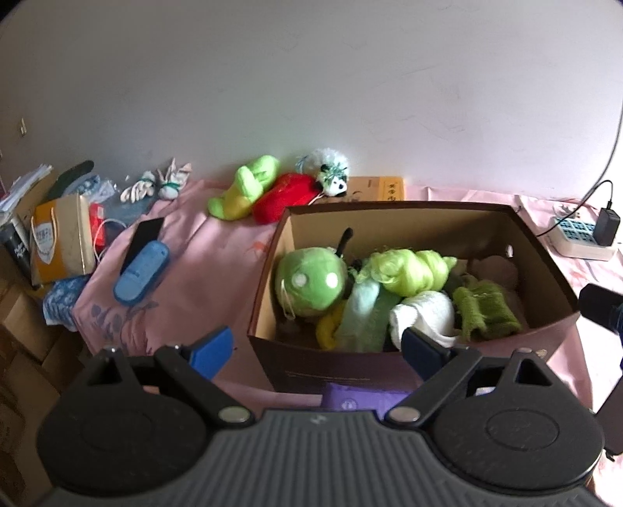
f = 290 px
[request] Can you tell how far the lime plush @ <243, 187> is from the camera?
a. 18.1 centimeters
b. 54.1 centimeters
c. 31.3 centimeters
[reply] b.
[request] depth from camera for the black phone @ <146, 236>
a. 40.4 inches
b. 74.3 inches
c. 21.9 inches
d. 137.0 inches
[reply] c.
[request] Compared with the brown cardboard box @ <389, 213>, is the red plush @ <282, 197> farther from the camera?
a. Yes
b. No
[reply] a.
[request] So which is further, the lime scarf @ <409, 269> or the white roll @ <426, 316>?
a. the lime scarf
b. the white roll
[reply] a.
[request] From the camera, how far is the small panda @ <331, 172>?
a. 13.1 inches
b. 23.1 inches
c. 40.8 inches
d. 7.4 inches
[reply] b.
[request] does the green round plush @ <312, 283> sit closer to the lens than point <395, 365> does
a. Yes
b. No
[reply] b.
